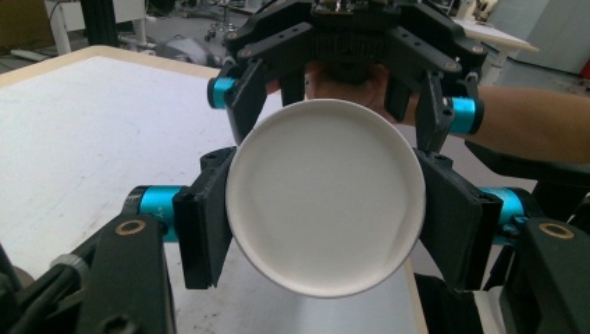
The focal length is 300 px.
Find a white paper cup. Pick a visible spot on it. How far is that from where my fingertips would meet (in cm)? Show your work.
Where the fingertips would meet: at (320, 187), depth ≈ 11.4 cm
White paper cup: at (326, 192), depth ≈ 9.3 cm
Ahead = object depth - fingertip depth = 9.3 - 11.4 = -2.1 cm
Right of the fingertips ≈ 0.0 cm
Down from the fingertips ≈ 0.0 cm
Total distance = √(ahead² + right² + down²) = √((-2.1)² + 0.0² + 0.0²) = 2.1 cm
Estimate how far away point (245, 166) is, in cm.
9.3
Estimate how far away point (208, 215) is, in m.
0.075
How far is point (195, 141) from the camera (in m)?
0.367
